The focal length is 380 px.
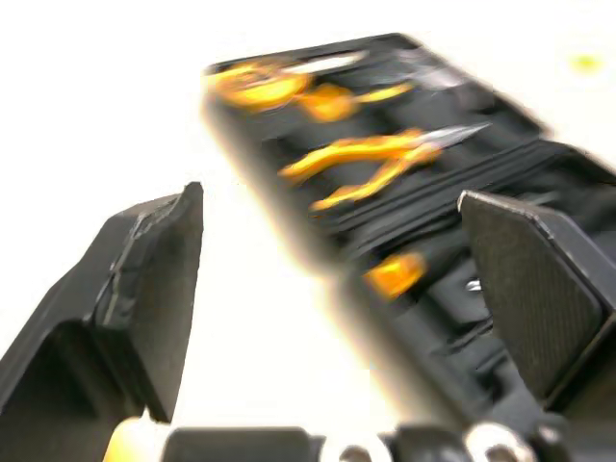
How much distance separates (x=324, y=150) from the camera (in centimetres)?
26.1

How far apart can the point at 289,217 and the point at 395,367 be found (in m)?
0.109

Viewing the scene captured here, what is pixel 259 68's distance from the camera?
31.5 cm

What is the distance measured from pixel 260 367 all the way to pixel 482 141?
0.240 meters

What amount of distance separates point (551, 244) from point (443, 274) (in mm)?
147

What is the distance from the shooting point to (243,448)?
0.045m

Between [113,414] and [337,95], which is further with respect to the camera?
[337,95]

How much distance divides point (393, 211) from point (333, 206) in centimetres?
3.6

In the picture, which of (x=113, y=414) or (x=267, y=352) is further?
(x=267, y=352)

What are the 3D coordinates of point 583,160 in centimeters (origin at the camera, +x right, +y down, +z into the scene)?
(21.5, -5.5, 29.2)

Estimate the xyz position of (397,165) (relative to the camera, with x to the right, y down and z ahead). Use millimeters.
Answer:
(62, -45, 261)

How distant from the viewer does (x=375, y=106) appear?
12.01 inches

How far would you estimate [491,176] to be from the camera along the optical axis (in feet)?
0.871

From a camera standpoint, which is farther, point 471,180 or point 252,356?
point 471,180

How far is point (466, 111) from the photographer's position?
0.321m

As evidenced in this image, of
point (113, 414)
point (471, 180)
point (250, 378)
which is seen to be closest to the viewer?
point (113, 414)

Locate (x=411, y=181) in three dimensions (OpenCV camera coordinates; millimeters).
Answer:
(68, -32, 250)

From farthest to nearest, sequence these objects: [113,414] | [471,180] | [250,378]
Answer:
1. [471,180]
2. [250,378]
3. [113,414]

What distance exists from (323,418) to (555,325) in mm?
124

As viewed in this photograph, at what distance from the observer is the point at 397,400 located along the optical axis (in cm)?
16.9

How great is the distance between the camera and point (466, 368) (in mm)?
176

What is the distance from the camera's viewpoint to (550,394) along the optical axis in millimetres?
66

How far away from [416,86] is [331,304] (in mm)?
228
